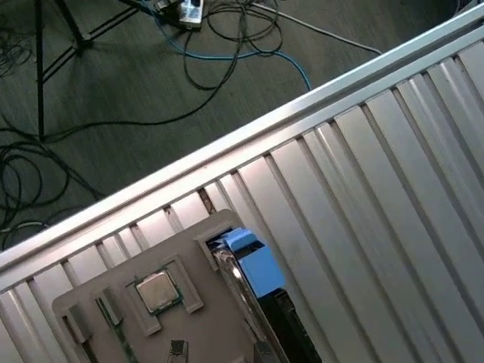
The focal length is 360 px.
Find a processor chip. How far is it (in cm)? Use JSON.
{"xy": [156, 290], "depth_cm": 35.1}
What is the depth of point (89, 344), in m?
0.36
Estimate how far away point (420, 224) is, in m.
0.38
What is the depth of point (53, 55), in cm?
120.5
